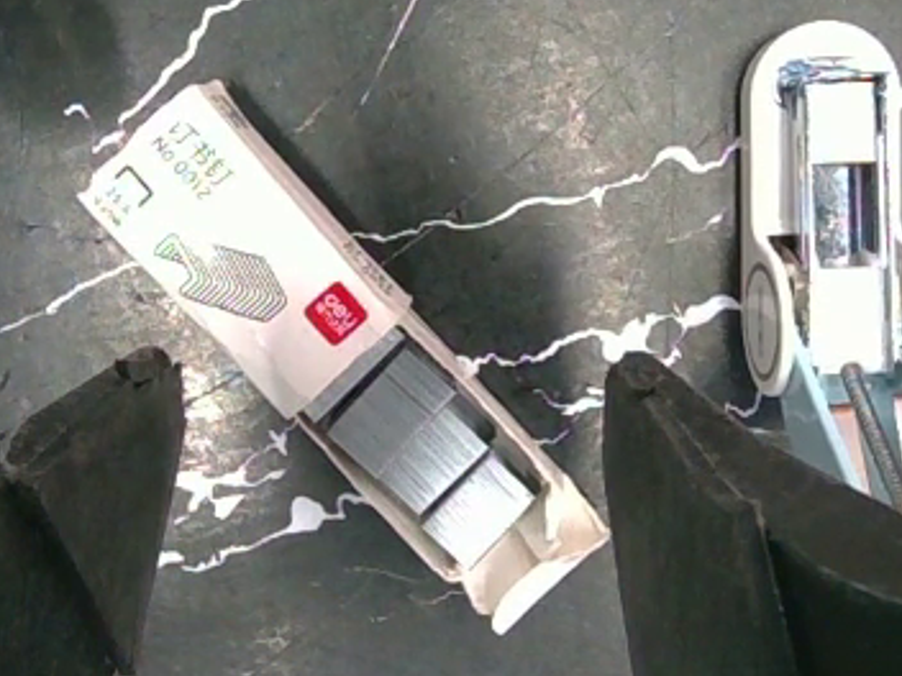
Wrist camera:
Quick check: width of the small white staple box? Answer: Approx. 3 centimeters.
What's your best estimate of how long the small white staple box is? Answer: Approx. 11 centimeters.
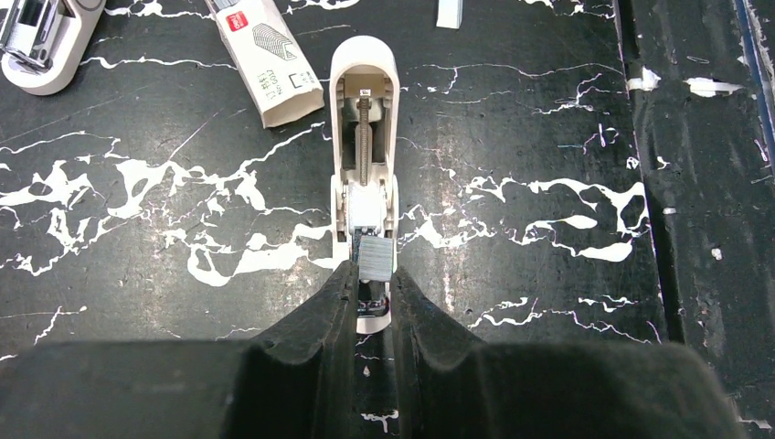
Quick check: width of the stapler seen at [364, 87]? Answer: Approx. 3 centimeters.
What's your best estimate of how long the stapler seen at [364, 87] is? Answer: Approx. 11 centimeters.
